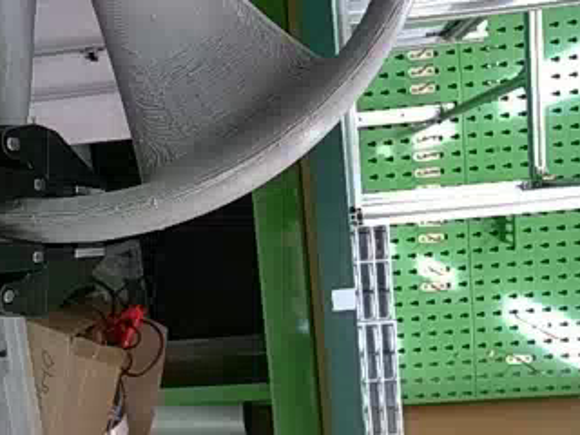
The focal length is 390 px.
How far is point (x=343, y=153) from me, looking through this camera in cm?

33.5 centimetres

Measure point (x=386, y=410) to point (x=238, y=323), straight line. Use cm.

52.4 centimetres

Which lies at the greater depth: point (x=570, y=55) or the cardboard box?

point (x=570, y=55)

